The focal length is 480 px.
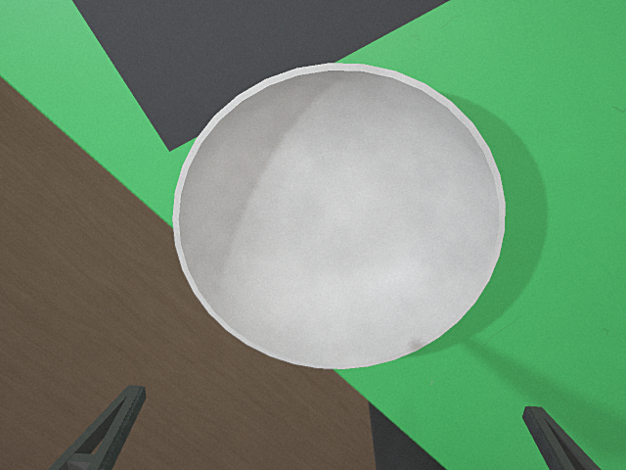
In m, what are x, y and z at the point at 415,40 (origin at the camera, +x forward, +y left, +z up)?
(0.243, -0.052, 0.099)

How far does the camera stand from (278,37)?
244 millimetres

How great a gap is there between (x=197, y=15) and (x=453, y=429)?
1.052ft

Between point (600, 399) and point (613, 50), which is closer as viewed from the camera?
point (613, 50)

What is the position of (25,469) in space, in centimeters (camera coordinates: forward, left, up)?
(151.2, 91.3, -74.5)

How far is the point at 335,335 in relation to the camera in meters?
0.284

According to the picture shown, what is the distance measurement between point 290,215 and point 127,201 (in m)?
0.958

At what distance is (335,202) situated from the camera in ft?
0.902

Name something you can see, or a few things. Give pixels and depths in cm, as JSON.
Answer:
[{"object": "bowl", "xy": [338, 215], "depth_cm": 27.8}]

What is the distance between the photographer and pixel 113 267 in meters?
1.207

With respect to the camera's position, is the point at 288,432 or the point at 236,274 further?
the point at 288,432

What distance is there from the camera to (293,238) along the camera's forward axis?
285 mm

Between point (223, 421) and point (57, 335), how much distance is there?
527 mm

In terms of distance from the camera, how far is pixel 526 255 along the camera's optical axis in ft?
0.955

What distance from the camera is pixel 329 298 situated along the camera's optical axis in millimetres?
292

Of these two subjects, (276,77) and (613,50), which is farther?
(613,50)

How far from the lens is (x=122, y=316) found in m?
1.267

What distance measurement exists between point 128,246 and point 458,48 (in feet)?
3.561
